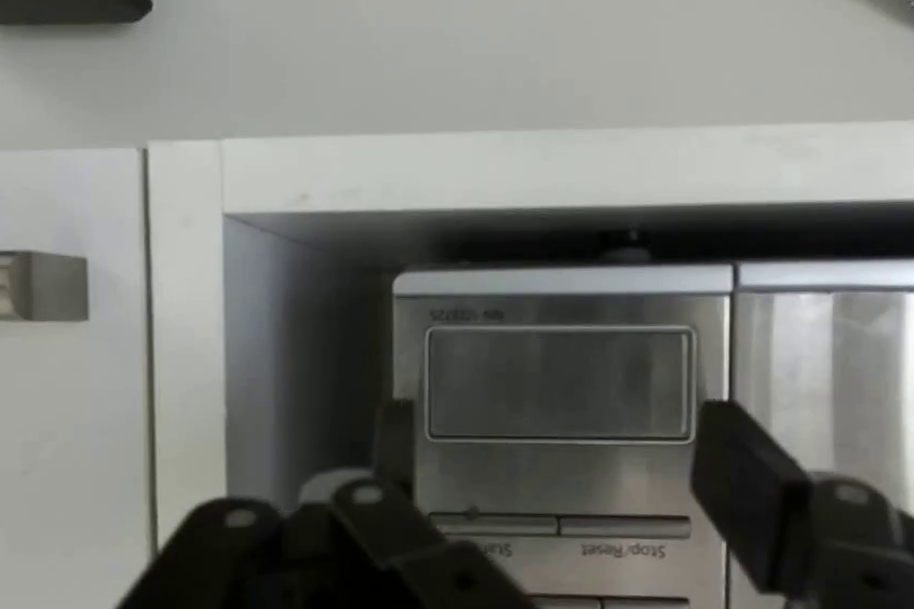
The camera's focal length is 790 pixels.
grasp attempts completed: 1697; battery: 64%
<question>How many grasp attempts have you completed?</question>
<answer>1697 grasp attempts</answer>
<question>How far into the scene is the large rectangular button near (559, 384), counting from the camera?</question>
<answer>205 millimeters</answer>
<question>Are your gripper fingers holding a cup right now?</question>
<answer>No, they aren't holding a cup.</answer>
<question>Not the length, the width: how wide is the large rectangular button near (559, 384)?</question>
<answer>29 millimeters</answer>
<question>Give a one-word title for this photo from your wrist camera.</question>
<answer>Microwave</answer>
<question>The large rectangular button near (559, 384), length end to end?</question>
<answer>69 millimeters</answer>
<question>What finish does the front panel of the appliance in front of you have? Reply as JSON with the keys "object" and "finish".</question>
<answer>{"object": "appliance front panel", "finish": "brushed metallic silver"}</answer>
